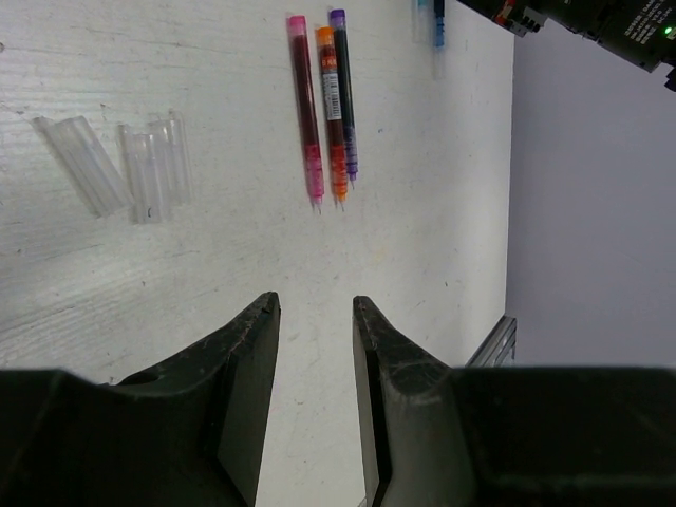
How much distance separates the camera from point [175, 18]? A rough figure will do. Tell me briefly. Roughly 193 mm from the viewpoint.
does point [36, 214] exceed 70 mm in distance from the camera Yes.
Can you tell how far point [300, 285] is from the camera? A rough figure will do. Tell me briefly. The camera is 289 mm from point [300, 285].
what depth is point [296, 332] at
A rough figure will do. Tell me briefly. That's 290 mm.
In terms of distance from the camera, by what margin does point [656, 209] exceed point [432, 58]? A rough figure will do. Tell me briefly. By about 211 mm.
